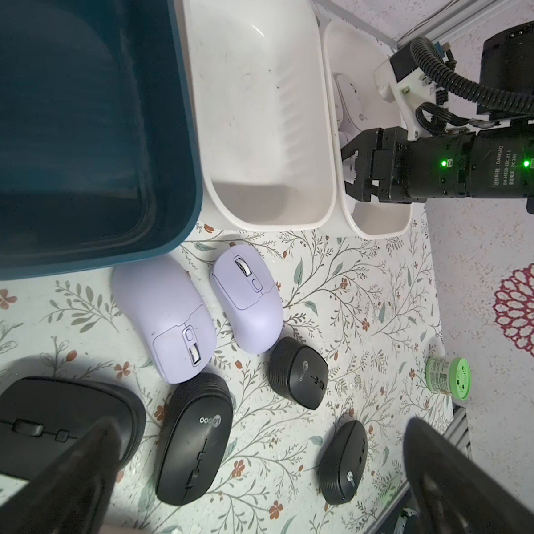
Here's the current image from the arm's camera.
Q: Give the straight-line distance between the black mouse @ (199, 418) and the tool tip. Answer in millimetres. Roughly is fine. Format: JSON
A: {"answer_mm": 176}
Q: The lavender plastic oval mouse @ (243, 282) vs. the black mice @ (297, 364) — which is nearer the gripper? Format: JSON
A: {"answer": "lavender plastic oval mouse"}
